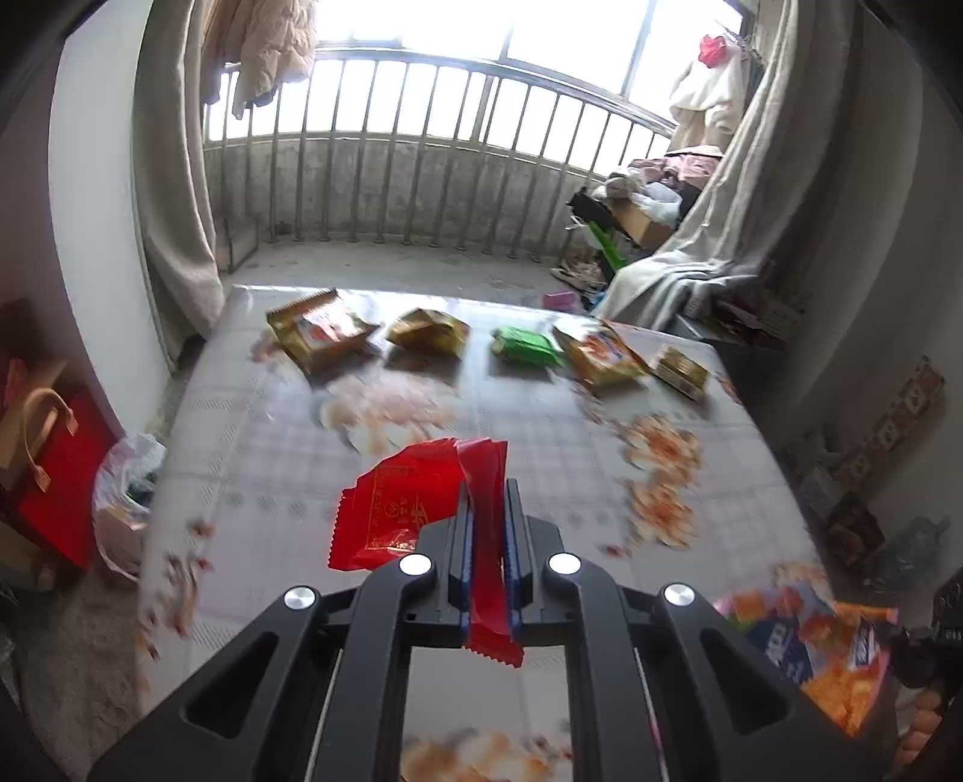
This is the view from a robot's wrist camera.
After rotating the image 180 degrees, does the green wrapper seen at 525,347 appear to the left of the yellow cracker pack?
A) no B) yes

B) yes

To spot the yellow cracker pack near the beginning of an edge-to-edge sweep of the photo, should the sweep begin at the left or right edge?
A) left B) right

A) left

